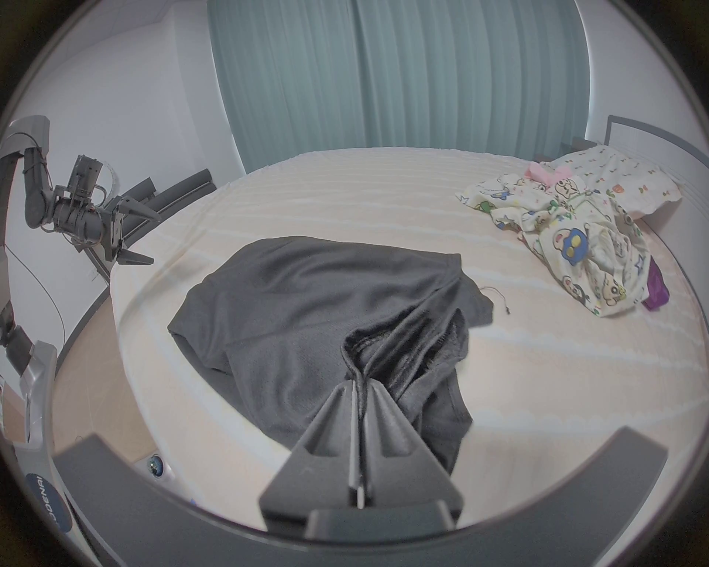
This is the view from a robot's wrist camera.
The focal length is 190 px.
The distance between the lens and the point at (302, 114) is 132.6 centimetres.
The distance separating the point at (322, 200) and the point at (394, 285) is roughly 33.7 centimetres.
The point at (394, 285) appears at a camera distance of 16.3 centimetres.
